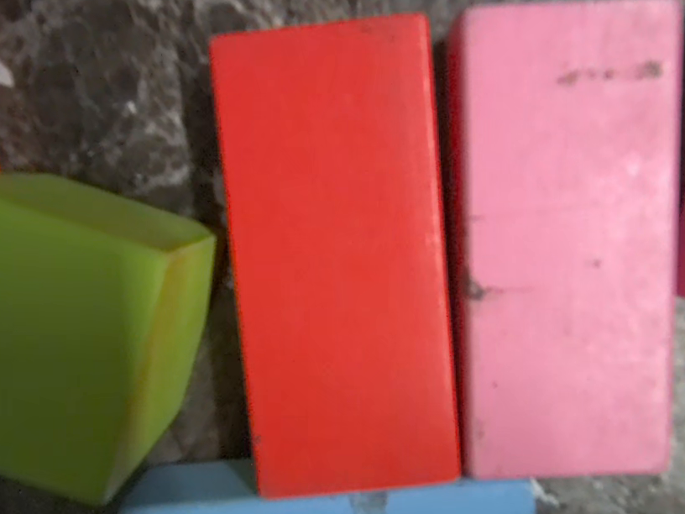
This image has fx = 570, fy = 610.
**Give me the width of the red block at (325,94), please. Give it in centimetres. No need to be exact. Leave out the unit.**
3

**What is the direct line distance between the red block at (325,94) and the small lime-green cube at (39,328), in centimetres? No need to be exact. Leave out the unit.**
4

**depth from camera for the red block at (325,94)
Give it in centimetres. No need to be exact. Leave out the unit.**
7

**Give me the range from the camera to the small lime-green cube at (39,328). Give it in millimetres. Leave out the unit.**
64

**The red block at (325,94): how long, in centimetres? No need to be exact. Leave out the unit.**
6

